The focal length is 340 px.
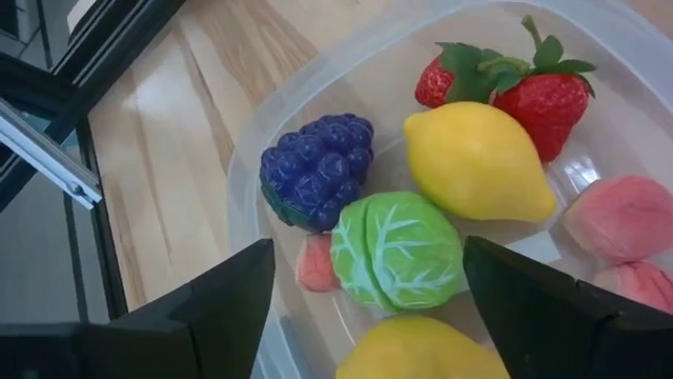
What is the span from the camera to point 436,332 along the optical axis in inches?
4.81

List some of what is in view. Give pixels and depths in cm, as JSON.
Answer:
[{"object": "lemon", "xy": [478, 159], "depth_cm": 11.8}, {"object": "green cabbage", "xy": [398, 251], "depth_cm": 11.9}]

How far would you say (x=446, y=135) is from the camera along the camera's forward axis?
12.4 cm

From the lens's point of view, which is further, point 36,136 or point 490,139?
point 36,136

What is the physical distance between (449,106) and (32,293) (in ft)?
1.314

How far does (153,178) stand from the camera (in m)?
0.273

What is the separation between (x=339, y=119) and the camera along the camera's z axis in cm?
16.0

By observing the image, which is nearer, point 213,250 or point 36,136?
point 213,250

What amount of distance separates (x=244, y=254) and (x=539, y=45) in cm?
12.9

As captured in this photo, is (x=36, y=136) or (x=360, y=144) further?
(x=36, y=136)

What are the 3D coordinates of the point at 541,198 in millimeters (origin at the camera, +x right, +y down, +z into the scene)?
(72, 2, 120)

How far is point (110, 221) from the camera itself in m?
0.288

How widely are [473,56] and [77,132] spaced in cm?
37.7

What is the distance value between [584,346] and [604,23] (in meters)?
0.151

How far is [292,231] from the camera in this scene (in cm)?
19.5

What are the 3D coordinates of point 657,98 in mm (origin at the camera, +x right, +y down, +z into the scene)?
(127, -37, 134)

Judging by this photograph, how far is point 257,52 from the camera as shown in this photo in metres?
0.248

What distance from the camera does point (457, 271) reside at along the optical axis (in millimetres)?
119
